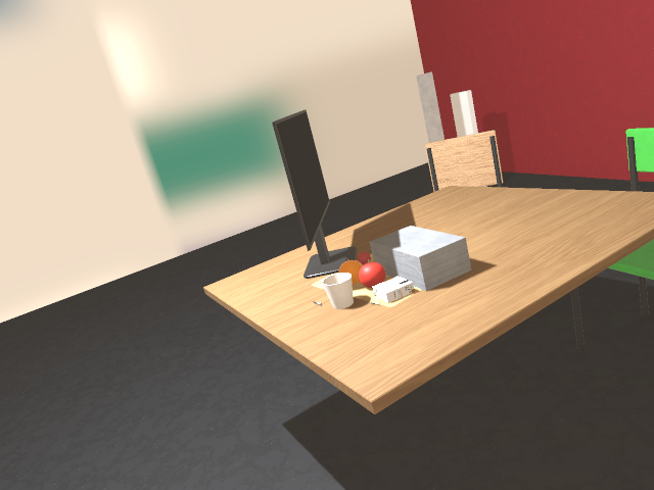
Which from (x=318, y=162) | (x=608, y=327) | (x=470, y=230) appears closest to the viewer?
(x=470, y=230)

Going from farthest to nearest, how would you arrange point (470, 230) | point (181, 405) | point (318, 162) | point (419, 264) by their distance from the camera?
point (181, 405) > point (318, 162) > point (470, 230) > point (419, 264)

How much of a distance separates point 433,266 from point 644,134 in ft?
4.21

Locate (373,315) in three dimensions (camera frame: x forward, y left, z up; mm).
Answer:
(1234, -115, -176)

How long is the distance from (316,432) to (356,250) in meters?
0.83

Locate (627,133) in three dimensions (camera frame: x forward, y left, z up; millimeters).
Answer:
(2028, -1222, 454)

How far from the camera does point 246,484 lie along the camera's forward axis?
187.1 centimetres

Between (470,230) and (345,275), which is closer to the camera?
(345,275)

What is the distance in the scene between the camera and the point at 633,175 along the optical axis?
6.748 ft

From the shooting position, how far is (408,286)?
50.99 inches

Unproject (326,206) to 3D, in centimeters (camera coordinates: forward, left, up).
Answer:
(182.9, 0.2, 14.0)

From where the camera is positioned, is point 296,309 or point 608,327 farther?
point 608,327

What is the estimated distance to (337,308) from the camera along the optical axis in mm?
1327

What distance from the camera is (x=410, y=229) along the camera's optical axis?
4.955 feet

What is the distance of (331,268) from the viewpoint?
1614 millimetres

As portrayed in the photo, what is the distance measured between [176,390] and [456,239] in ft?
6.46

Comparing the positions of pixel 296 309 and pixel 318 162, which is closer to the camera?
pixel 296 309

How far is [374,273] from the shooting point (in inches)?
53.72

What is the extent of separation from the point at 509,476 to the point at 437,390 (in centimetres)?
54.5

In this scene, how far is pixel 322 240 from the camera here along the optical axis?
5.431ft

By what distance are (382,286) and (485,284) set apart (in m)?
0.26

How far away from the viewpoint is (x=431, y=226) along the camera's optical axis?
1815 mm

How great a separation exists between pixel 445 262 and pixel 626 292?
168.5 cm
